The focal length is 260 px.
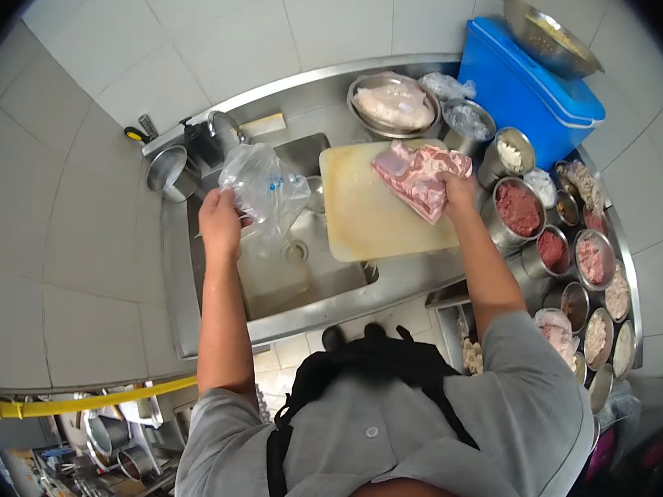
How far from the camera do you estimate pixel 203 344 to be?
1.044 feet

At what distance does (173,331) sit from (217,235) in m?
0.48

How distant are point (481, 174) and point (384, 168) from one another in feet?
1.02

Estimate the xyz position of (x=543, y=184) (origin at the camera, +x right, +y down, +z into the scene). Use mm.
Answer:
(611, -193, 530)

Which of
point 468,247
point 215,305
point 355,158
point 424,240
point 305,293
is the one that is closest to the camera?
point 215,305

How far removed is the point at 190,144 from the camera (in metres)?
0.69

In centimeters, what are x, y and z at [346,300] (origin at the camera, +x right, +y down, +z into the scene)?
(3.8, 12.9, 62.0)

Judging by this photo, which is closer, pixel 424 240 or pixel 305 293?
pixel 424 240

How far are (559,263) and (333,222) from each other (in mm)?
650

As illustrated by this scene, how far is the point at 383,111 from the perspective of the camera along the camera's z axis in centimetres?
53.7

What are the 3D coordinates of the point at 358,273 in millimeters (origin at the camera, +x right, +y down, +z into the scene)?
(102, 94, 956)

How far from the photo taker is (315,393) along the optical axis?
0.28 metres

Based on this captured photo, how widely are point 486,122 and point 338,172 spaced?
1.678 ft

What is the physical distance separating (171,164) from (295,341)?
1054 millimetres

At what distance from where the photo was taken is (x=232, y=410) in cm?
25.6

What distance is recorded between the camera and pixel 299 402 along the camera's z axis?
260mm

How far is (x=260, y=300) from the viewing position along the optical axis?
0.94 m

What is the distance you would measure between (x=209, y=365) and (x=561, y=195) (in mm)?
1025

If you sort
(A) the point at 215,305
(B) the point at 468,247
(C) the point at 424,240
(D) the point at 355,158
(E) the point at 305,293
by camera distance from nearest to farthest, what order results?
1. (A) the point at 215,305
2. (B) the point at 468,247
3. (C) the point at 424,240
4. (D) the point at 355,158
5. (E) the point at 305,293

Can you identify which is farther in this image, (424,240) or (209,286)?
(424,240)

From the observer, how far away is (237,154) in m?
0.40

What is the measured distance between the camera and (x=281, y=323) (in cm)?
62.1

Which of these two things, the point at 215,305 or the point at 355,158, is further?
the point at 355,158
